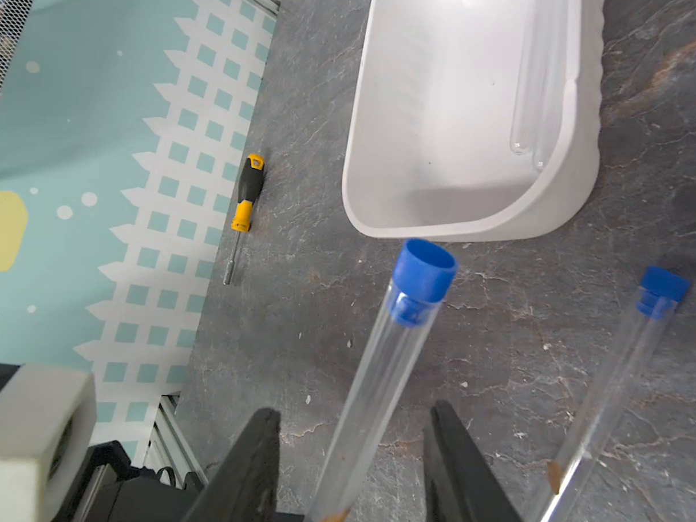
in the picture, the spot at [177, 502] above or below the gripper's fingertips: Below
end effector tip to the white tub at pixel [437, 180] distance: 23.6 cm
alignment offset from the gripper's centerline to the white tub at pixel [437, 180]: Right: 7.0 cm and down: 2.3 cm
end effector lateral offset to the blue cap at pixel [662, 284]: Right: 14.2 cm
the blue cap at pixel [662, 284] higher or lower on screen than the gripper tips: Higher
